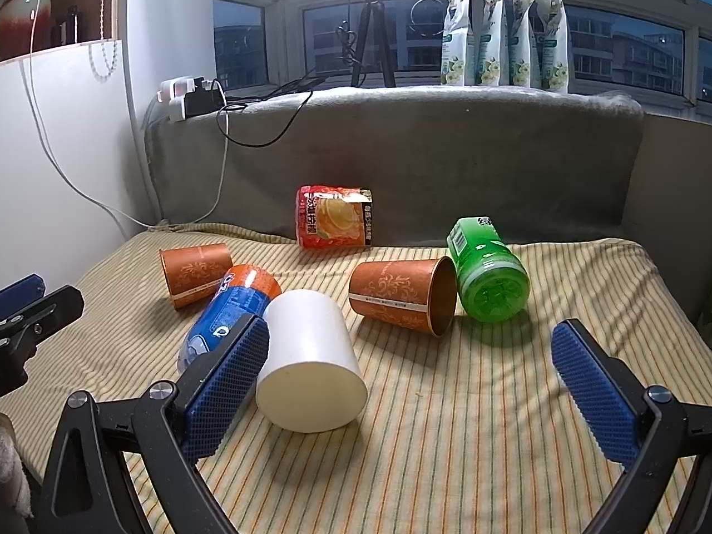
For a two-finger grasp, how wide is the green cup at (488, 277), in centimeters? 5.9 centimeters or so.
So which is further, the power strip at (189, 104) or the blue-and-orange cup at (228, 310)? I think the power strip.
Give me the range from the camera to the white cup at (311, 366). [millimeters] I'd estimate 184 millimeters.
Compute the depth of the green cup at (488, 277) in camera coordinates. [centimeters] 28.6 centimeters.
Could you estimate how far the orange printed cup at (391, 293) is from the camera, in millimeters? 279 millimeters or so.
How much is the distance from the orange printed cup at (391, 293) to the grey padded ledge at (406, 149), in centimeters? It's about 23.6 centimeters.
